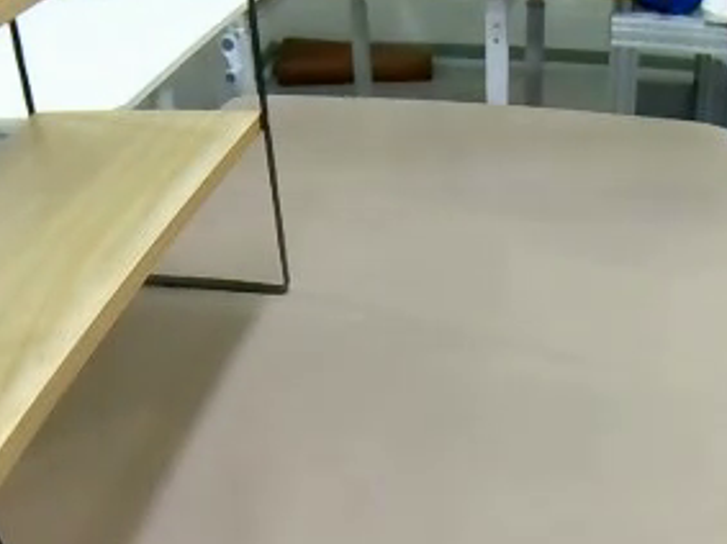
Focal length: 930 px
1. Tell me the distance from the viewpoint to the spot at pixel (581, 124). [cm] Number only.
102.4
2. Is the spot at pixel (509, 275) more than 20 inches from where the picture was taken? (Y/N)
Y
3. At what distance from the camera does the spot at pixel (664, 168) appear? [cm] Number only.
93.0
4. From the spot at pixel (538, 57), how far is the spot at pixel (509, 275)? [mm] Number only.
2390
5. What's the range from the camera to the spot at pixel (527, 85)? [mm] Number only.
3192
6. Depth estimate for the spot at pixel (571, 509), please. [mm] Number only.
555
